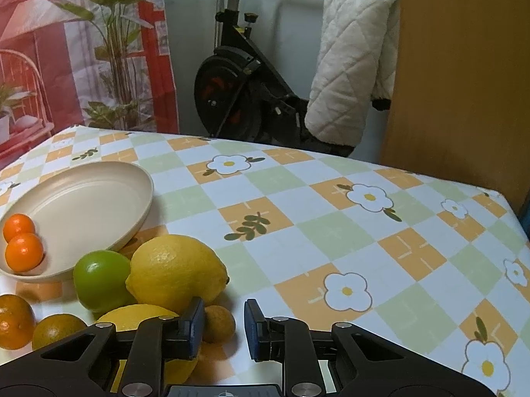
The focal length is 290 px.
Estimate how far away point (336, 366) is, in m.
0.079
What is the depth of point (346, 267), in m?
0.222
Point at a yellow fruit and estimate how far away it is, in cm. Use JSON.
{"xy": [172, 267], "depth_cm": 17.0}
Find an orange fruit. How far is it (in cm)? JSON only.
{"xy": [24, 250], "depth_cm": 22.1}
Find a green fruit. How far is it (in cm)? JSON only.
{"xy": [101, 272], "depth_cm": 18.4}
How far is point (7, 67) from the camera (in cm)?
59.4
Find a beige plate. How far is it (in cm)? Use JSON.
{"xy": [91, 207], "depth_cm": 30.3}
